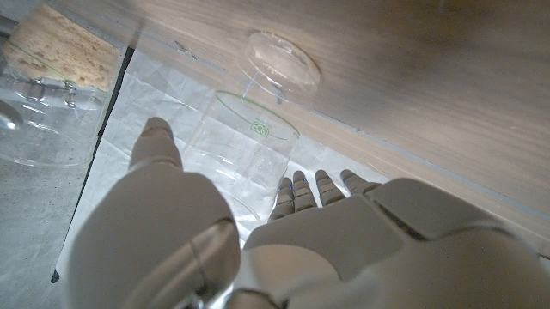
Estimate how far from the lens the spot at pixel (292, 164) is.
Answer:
51.7 cm
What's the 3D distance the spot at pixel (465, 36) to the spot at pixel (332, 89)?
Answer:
9.4 cm
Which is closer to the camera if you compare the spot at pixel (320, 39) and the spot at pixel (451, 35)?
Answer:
the spot at pixel (451, 35)
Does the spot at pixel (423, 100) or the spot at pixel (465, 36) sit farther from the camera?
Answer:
the spot at pixel (423, 100)
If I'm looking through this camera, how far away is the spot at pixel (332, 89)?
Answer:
15.5 cm
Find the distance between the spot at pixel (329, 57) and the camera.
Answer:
11.4 cm
